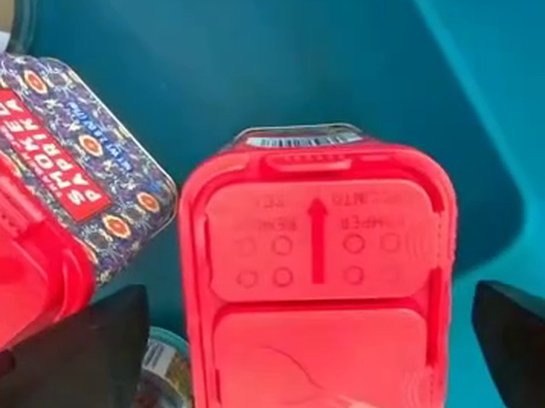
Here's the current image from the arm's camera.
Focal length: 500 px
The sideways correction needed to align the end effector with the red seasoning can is 0.003 metres to the left.
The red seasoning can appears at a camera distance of 0.091 metres.
